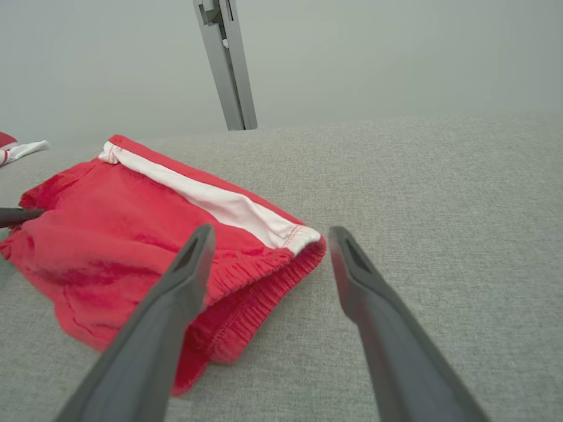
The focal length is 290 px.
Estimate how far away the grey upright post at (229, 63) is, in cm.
62.8
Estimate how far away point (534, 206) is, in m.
0.207
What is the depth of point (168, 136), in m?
0.758
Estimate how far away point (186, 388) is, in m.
0.153
